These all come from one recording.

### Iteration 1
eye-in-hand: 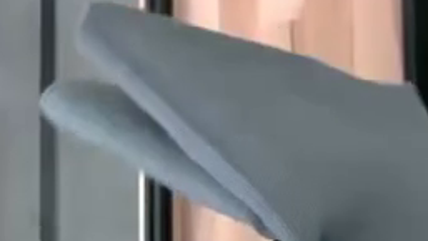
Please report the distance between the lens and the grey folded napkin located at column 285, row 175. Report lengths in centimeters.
11.0 centimetres
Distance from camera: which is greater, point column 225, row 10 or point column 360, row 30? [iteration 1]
Point column 225, row 10
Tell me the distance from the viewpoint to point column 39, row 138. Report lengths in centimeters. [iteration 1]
191.7 centimetres

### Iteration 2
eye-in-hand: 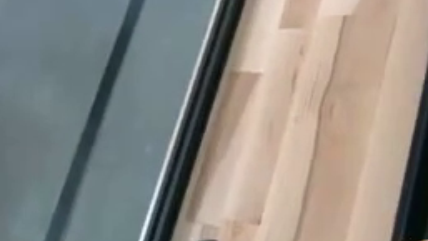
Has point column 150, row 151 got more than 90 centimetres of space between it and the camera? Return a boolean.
True
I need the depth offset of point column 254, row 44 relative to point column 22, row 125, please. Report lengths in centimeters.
-162.3 centimetres
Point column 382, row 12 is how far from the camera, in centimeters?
53.6 centimetres

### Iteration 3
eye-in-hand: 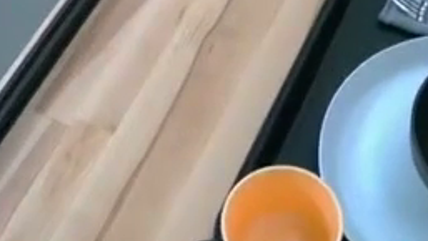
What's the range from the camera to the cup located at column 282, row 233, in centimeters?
44.3 centimetres
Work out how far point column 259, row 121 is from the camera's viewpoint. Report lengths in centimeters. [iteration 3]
51.7 centimetres
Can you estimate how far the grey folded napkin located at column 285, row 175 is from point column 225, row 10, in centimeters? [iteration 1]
42.4 centimetres
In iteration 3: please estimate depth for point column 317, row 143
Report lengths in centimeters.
49.8 centimetres
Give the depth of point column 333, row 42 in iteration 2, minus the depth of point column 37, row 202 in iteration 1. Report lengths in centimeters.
-134.0 centimetres
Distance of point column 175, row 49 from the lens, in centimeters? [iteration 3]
56.7 centimetres
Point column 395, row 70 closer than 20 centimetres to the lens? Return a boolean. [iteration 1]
False
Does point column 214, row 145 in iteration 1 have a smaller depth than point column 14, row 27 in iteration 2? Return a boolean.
True
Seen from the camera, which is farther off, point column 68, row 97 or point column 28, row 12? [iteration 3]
Point column 28, row 12
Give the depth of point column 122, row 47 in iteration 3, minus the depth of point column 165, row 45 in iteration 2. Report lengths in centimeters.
-139.4 centimetres
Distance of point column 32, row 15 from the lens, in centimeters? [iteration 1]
200.0 centimetres
